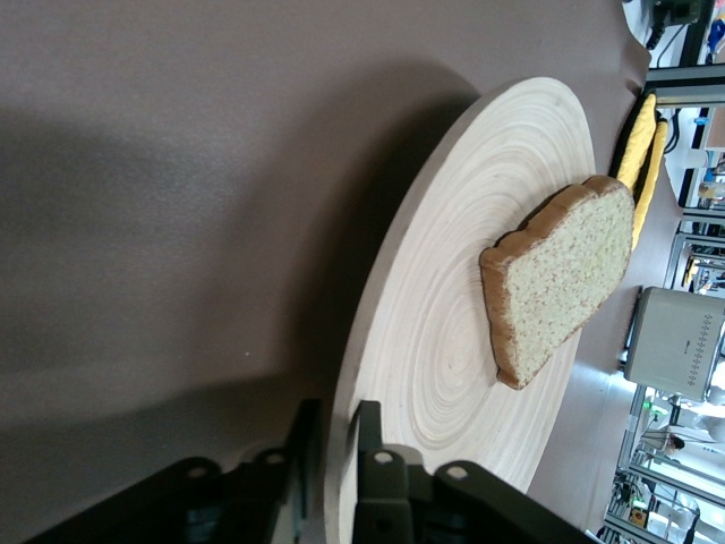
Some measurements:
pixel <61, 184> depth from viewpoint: 11 centimeters
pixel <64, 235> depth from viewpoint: 11 centimeters
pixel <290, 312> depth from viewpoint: 17 centimeters
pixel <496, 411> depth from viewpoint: 33 centimeters
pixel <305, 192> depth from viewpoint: 17 centimeters
